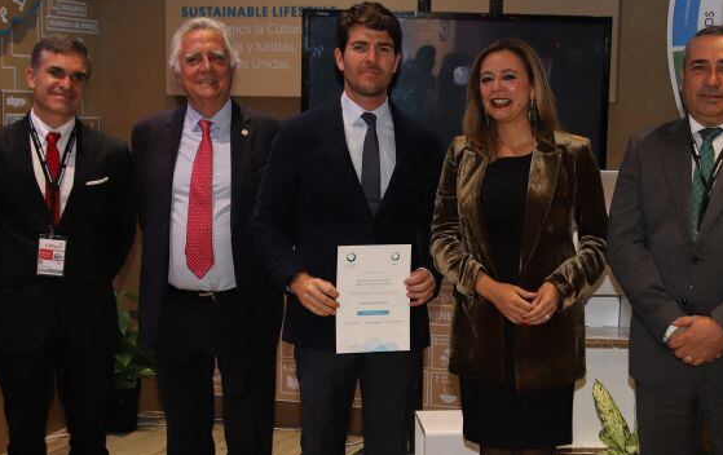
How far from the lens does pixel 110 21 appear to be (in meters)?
5.83

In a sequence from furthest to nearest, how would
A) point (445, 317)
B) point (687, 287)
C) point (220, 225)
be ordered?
point (445, 317) → point (220, 225) → point (687, 287)

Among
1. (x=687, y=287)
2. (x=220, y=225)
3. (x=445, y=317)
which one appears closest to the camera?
(x=687, y=287)

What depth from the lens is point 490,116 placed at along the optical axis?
300 centimetres

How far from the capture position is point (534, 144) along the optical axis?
2.98 m

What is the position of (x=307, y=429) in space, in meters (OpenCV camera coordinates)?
(-0.16, 0.59, 3.23)

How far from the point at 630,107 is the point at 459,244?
231 cm

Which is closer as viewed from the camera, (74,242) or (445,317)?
(74,242)

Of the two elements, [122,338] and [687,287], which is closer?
[687,287]

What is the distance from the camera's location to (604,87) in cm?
458

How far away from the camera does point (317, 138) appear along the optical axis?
3.14m

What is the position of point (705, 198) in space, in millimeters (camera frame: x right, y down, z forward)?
(916, -79, 2871)

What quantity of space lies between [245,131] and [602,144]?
5.82 feet

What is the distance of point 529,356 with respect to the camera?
9.52 ft

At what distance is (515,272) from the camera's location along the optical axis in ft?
9.60

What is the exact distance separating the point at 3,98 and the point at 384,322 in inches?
110

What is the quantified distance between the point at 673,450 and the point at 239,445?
137 centimetres

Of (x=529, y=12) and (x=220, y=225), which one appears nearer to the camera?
(x=220, y=225)

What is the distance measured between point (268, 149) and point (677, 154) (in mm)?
1274

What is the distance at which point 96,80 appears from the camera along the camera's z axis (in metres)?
5.89

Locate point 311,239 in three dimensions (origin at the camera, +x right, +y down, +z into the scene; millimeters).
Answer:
(-141, 35, 3160)

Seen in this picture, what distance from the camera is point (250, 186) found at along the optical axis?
3410 millimetres

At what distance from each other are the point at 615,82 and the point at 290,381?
7.07ft
